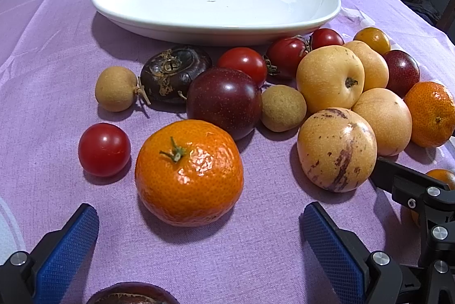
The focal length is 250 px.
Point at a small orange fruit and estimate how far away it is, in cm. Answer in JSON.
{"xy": [189, 166], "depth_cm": 8.9}
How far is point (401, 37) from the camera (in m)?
0.242
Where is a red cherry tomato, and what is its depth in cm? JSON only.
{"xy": [103, 149], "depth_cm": 11.2}
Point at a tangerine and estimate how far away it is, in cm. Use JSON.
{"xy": [373, 37], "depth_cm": 16.6}
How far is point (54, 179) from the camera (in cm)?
12.5
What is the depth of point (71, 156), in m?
0.135
